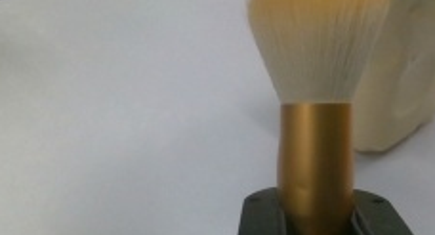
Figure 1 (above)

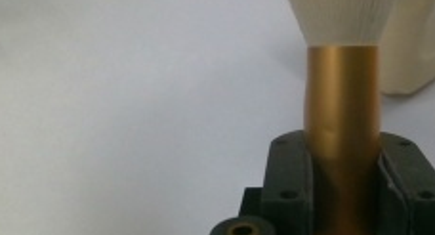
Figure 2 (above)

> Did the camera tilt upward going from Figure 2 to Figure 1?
Yes.
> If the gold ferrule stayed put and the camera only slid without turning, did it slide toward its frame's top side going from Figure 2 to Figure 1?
Yes.
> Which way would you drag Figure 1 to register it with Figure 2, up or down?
Up.
